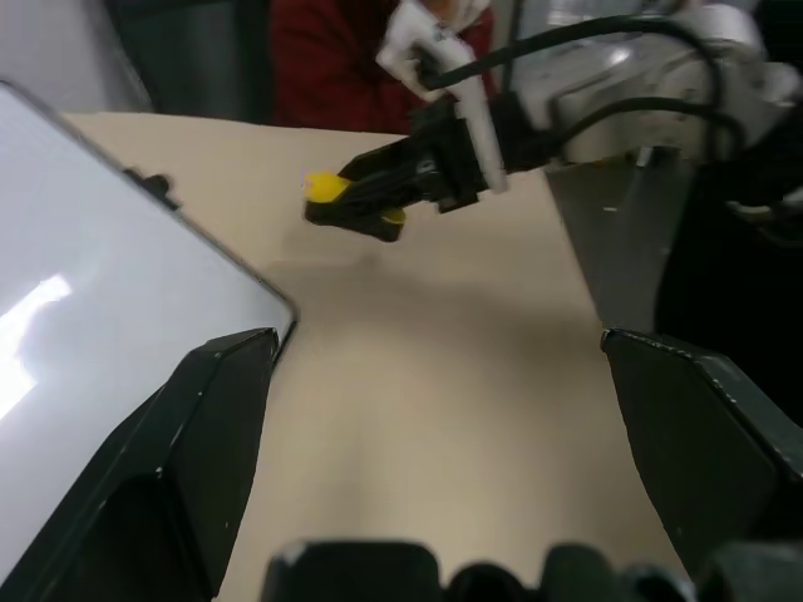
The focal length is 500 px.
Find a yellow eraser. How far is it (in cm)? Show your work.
Position in the image: (324, 184)
Endpoints: (306, 187), (346, 187)
Size in the image = 346 - 306 = 40 px
Actual size ≈ 2.5 cm
Distance = focal length * actual size / size in the image = 500 * 2.5 / 40 = 31.2 cm
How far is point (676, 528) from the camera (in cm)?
7.7
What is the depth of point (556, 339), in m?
0.335
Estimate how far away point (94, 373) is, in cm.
20.3
